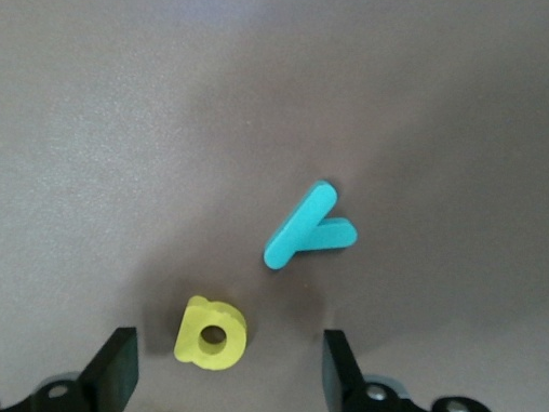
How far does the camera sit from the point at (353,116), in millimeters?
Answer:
145 mm
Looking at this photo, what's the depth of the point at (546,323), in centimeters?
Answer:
16.2 cm
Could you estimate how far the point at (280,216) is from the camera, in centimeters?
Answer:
15.3 cm
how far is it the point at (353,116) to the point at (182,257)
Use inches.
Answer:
3.2 in
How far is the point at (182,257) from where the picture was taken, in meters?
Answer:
0.157 m
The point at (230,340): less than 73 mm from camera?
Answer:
no
